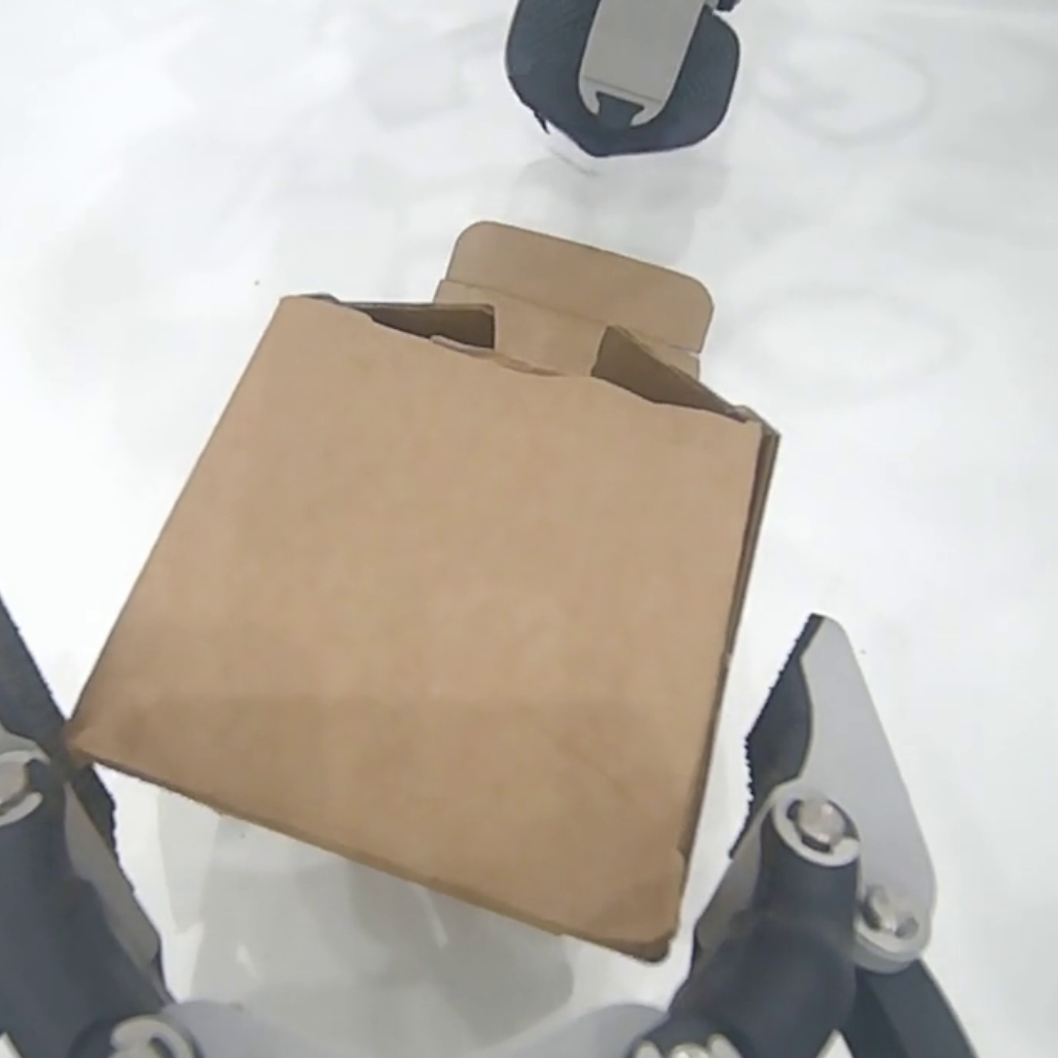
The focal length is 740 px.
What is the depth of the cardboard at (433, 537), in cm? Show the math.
Actual size ≈ 8.0 cm
Endpoints: (202, 454), (730, 644)
Size in the image = sqrt((730 - 202)^2 + (644 - 454)^2) = 561 px
Distance = focal length * actual size / size in the image = 740 * 8.0 / 561 = 10.6 cm
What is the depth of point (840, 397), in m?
0.21
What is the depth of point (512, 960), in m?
0.15
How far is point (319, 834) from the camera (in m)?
0.09
